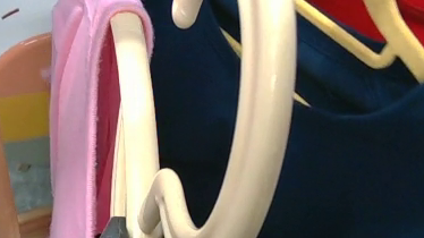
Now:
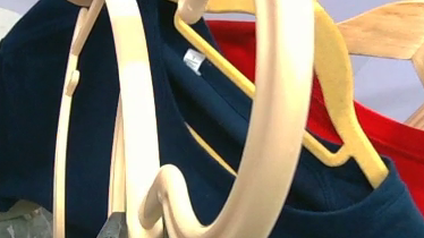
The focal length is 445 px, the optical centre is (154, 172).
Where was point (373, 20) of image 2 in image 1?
out of view
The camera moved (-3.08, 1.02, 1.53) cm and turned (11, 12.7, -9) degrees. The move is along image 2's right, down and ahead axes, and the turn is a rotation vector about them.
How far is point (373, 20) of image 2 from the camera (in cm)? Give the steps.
Same point in image 1: out of view, so can't triangulate
Depth by eye ~ 33.9 cm
